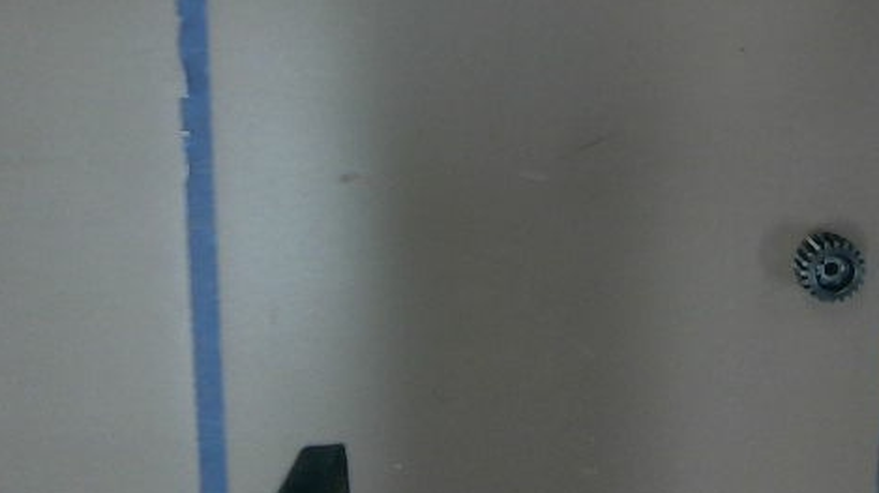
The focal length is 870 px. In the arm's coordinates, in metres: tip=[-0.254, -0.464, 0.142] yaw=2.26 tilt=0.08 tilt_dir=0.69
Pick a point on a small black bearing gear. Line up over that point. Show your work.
Small black bearing gear: at (827, 265)
Where the gripper would land: (575, 240)
Error right in the picture ≈ 0.086 m
Error up in the picture ≈ -0.009 m
Picture right, in the arm's axes = (cos(yaw), sin(yaw)) = (cos(2.26), sin(2.26)) = (-0.636, 0.772)
Picture up, in the arm's axes = (-sin(yaw), cos(yaw)) = (-0.772, -0.636)
Move = error right × picture right + error up × picture up = 0.086 × (-0.636, 0.772) + (-0.009) × (-0.772, -0.636) = (-0.048, 0.072) m
New position = tip + move = (-0.254, -0.464) + (-0.048, 0.072) = (-0.302, -0.392) m
Length of the move = √((-0.048)² + 0.072²) = 0.087 m
Lined up before moving (within 0.02 m)? 0.087 ≥ 0.02, so no
